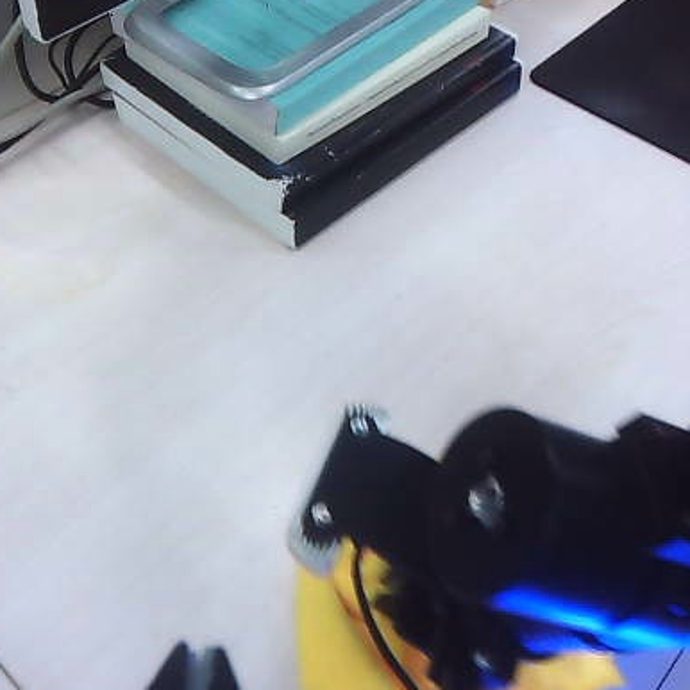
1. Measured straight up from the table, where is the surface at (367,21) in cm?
About 10.2 cm.
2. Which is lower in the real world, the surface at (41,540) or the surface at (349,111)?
The surface at (41,540).
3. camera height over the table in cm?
About 43.9 cm.
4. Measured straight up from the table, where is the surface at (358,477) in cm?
About 13.8 cm.
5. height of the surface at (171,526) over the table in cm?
About 0.0 cm.
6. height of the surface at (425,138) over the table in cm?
About 1.9 cm.
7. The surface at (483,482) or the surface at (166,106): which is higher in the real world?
The surface at (483,482).
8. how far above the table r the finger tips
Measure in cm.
About 34.1 cm.
